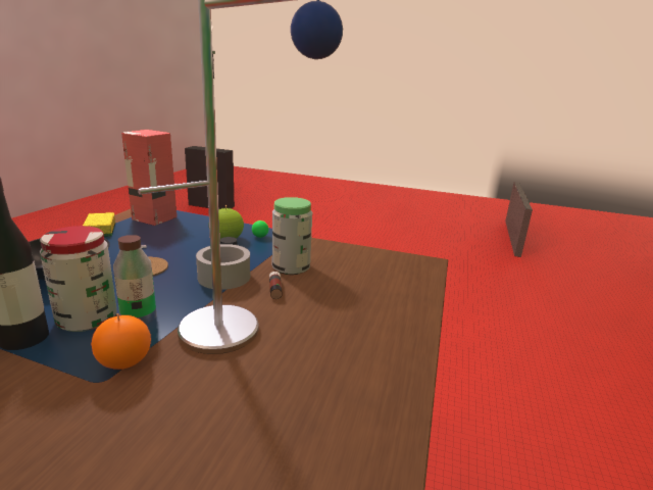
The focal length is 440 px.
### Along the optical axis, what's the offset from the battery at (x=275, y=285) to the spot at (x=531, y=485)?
0.700 metres

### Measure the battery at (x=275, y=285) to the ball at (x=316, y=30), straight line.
0.441 metres

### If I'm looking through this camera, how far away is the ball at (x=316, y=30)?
0.446 metres

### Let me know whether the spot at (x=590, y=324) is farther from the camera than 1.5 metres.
Yes

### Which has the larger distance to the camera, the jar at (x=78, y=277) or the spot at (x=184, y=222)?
The spot at (x=184, y=222)

